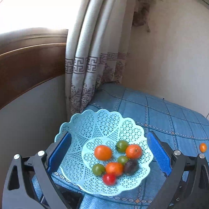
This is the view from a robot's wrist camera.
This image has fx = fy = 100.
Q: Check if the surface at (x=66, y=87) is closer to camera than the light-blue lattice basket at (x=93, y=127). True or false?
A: False.
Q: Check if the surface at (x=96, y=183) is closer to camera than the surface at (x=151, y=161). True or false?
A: True.
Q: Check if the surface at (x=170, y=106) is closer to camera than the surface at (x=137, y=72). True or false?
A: True.
